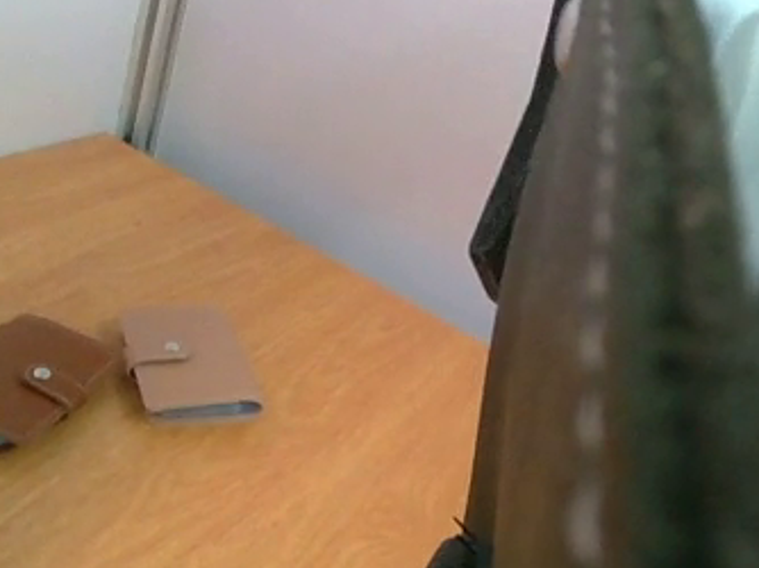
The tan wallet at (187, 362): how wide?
7.9 cm
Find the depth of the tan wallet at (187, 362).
60.1 cm
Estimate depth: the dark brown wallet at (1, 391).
51.7 cm
